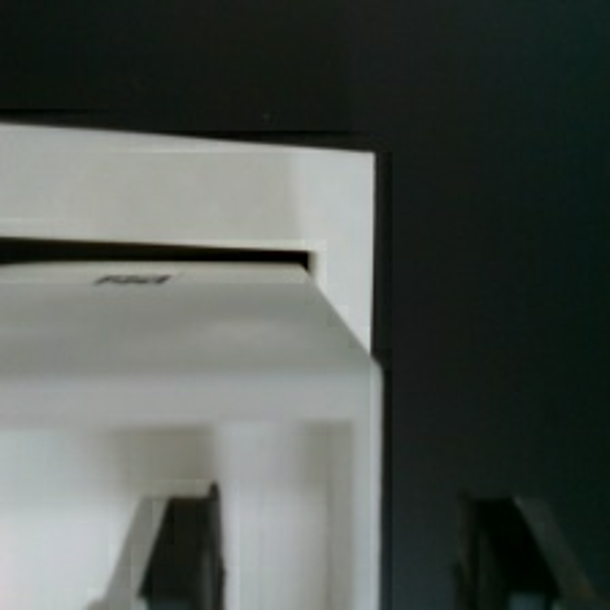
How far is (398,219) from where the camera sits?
180mm

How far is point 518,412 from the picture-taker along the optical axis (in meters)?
0.192

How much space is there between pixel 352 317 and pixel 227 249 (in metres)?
0.046

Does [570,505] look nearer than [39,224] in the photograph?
No

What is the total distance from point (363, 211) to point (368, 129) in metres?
0.034

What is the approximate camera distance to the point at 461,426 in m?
0.189

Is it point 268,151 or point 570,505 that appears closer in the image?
point 268,151

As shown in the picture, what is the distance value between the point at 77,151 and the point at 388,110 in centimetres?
11.4

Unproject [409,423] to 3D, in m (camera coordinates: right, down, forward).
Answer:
(0.043, 0.030, 0.186)

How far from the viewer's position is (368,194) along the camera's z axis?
151 mm

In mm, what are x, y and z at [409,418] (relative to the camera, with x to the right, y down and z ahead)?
(43, 29, 186)

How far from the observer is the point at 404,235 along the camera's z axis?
181mm

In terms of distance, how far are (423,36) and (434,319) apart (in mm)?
66

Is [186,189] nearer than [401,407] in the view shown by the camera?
Yes

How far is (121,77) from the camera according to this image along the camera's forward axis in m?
0.165

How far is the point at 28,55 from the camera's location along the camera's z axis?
0.523ft

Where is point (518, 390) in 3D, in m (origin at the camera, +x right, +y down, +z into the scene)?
(0.093, 0.023, 0.191)

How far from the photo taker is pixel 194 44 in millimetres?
168

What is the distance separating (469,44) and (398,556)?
4.97 inches

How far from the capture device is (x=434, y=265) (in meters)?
0.183

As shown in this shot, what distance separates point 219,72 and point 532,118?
5.15 inches
